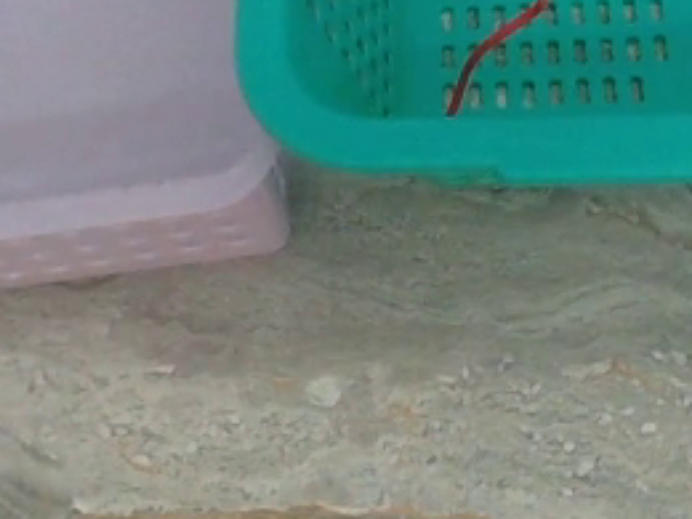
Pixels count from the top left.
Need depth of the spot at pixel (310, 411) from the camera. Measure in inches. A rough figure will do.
13
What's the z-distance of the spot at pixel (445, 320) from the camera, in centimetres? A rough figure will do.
33
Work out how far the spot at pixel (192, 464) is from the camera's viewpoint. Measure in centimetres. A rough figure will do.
33
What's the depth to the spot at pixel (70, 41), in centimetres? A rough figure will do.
38
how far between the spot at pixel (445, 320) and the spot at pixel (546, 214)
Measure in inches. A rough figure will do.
2
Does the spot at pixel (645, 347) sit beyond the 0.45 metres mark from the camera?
No
